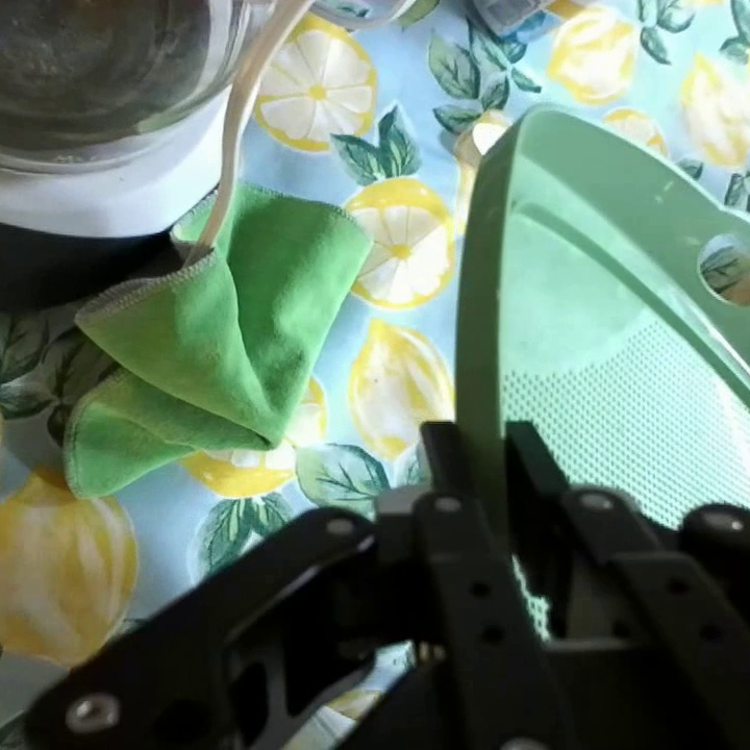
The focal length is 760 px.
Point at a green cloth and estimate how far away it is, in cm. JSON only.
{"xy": [213, 329], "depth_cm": 29.9}
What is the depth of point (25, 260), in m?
0.289
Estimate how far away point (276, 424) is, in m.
0.330
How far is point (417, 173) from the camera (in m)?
0.407
